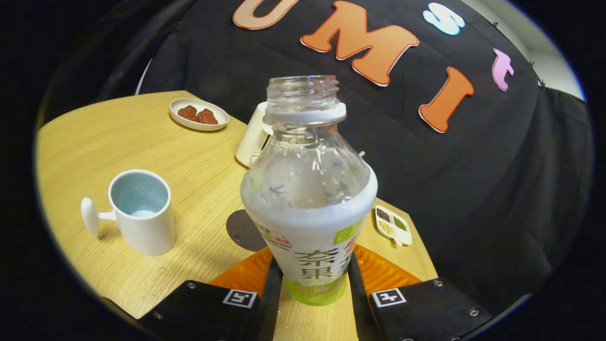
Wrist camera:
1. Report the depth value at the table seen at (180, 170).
Approximately 33.5 cm.
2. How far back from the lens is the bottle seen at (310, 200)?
It's 6.8 cm away.
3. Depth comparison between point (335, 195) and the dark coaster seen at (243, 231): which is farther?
The dark coaster seen at (243, 231) is deeper.
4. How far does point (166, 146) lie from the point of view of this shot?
Around 36.5 cm.
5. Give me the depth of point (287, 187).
That's 7.0 cm.
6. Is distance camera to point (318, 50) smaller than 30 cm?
No
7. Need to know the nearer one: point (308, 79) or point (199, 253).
Point (308, 79) is nearer the lens.
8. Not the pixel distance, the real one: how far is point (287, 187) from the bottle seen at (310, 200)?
~1.0 cm
